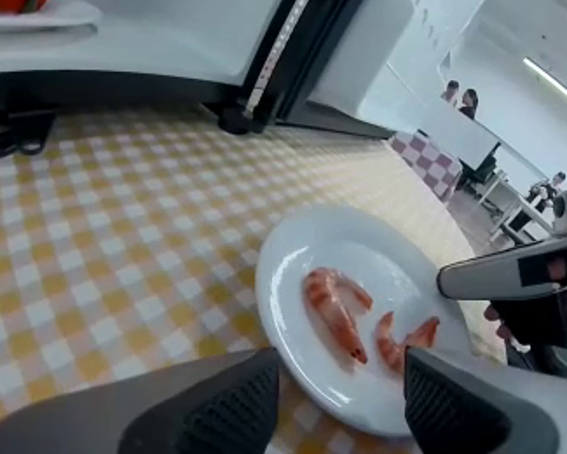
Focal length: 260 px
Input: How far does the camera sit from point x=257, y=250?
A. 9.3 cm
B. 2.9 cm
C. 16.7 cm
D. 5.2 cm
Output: C
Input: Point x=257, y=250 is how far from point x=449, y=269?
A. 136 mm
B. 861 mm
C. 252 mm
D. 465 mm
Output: A
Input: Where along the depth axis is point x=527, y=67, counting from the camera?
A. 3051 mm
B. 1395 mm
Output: A
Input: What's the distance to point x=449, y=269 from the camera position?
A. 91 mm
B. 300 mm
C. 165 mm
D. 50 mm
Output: C
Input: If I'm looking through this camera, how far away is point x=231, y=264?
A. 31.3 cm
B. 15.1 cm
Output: B
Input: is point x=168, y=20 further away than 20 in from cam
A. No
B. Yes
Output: A
